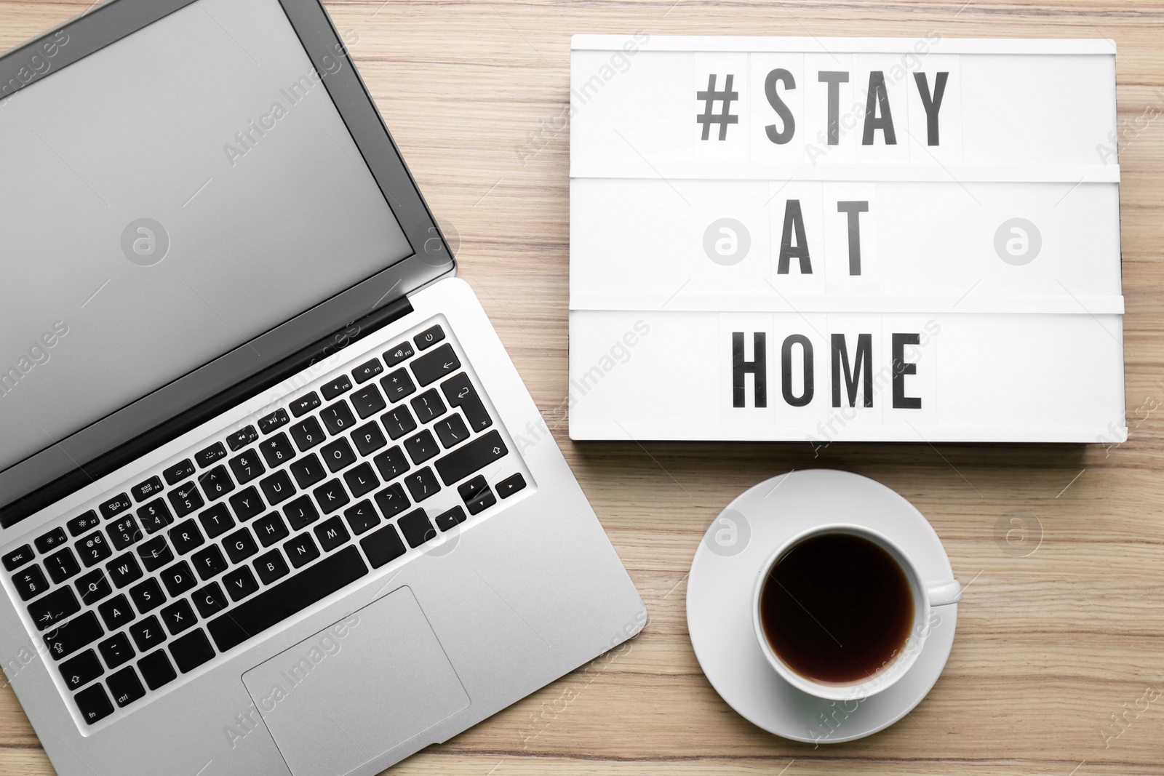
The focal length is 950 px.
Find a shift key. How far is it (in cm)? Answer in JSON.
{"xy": [471, 457], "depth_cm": 51.9}
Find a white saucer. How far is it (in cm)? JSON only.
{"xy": [736, 588], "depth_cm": 53.5}
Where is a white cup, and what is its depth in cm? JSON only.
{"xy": [901, 659], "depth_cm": 48.7}
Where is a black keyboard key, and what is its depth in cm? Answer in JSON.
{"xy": [286, 598], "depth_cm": 51.5}
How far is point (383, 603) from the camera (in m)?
0.518
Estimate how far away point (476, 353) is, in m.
0.530
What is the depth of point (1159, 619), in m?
0.551
